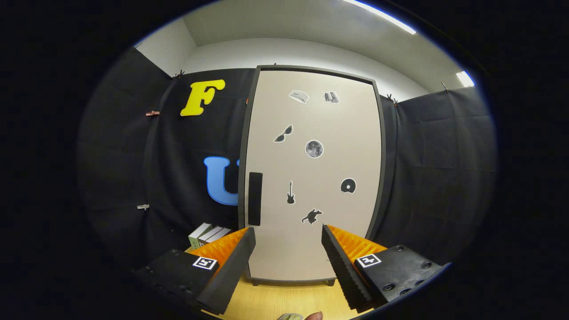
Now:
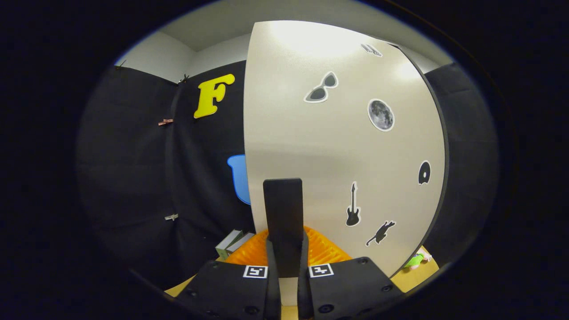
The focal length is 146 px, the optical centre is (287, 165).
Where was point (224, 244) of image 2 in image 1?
[196, 234]
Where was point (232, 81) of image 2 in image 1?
[222, 87]
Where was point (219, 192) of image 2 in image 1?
[191, 187]
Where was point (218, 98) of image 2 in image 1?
[206, 101]
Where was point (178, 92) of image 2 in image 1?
[170, 86]
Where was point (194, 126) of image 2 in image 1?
[179, 122]
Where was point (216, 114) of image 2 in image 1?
[201, 115]
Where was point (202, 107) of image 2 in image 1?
[190, 106]
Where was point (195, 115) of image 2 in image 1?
[182, 113]
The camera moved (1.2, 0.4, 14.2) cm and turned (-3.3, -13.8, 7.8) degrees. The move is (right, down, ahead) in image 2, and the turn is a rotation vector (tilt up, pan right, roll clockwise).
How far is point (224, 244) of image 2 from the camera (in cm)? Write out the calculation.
Match in image 1: (196, 234)
Lens distortion: too large to triangulate
Depth by eye ≈ 46.6 cm
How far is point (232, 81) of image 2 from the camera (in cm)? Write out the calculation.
Match in image 1: (222, 87)
Lens distortion: too large to triangulate
Depth by eye ≈ 76.9 cm
